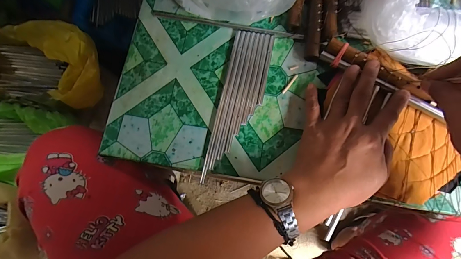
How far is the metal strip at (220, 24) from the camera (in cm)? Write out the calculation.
Endpoints: (152, 13), (303, 38)
Physical size ≈ 20.8 cm
Apparent size = sqrt((303 - 152)^2 + (38 - 13)^2) = 153 px
Focal length ≈ 250 px
Distance = focal length * physical size / apparent size = 250 * 20.8 / 153 = 34.0 cm
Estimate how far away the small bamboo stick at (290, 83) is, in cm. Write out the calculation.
Endpoints: (297, 74), (282, 93)
Physical size ≈ 3.2 cm
Apparent size = sqrt((297 - 282)^2 + (93 - 74)^2) = 24 px
Distance = focal length * physical size / apparent size = 250 * 3.2 / 24 = 33.3 cm
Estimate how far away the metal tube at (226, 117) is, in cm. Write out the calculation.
Endpoints: (239, 30), (202, 183)
Physical size ≈ 19.8 cm
Apparent size = sqrt((239 - 202)^2 + (183 - 30)^2) = 157 px
Distance = focal length * physical size / apparent size = 250 * 19.8 / 157 = 31.5 cm
